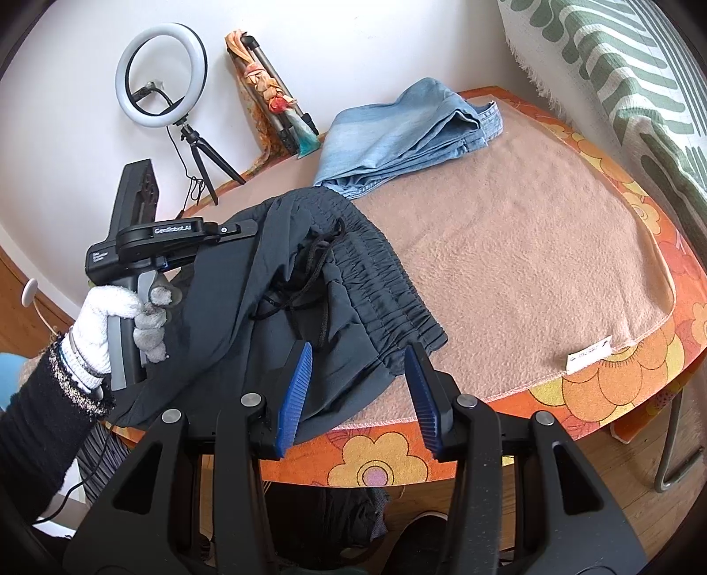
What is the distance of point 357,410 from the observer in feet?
0.587

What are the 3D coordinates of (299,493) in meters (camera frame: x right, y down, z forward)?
(-0.099, 0.385, 0.371)

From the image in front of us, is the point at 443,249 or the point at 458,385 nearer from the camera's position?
the point at 458,385

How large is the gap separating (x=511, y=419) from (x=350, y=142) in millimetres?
400

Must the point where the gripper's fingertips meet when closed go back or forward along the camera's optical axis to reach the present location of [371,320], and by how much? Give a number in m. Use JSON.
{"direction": "forward", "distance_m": 0.078}

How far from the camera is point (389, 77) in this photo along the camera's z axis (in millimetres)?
472

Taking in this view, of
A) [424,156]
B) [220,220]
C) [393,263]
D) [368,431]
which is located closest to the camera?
[368,431]

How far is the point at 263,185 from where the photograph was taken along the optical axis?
1.649ft

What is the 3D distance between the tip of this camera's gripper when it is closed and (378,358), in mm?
64

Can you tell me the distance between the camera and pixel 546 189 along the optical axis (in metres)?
0.233

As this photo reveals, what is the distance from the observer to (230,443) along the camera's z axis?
0.181ft

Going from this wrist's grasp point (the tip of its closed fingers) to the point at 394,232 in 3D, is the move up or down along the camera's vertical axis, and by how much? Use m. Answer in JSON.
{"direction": "up", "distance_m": 0.086}

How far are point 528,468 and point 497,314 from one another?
0.149 meters

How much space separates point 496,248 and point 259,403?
0.731ft

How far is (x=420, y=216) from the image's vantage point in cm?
28.1

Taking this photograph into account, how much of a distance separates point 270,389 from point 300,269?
167mm

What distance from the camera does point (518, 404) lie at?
0.463 ft

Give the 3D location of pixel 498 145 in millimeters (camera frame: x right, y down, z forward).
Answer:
(199, -186, 307)

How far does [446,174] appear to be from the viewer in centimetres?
30.8

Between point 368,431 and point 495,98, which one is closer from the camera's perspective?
point 368,431

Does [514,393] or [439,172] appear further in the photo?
[439,172]

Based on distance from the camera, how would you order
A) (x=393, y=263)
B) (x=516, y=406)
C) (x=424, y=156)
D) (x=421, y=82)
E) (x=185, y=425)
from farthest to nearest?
1. (x=421, y=82)
2. (x=424, y=156)
3. (x=393, y=263)
4. (x=516, y=406)
5. (x=185, y=425)

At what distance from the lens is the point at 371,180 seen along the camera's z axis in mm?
336

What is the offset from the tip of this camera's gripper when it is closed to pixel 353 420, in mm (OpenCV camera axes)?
(-2, 66, 52)

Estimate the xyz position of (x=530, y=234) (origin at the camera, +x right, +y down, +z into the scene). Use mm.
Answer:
(162, -42, 212)
